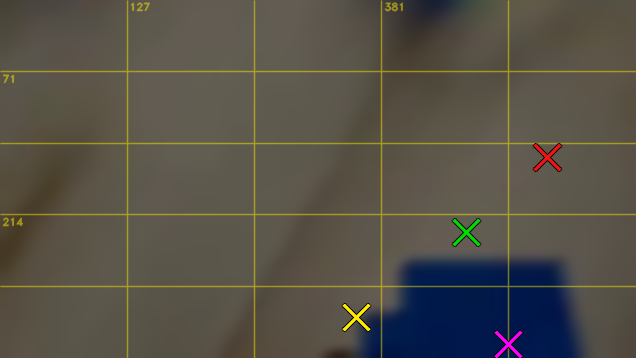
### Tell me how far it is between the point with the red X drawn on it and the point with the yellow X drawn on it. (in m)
Roughly 0.094 m

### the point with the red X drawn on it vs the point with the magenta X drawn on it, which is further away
The point with the red X drawn on it

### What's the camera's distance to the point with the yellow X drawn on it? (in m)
Roughly 0.266 m

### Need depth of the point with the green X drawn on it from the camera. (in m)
Roughly 0.279 m

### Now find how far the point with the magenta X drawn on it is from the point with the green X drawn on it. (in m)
Roughly 0.201 m

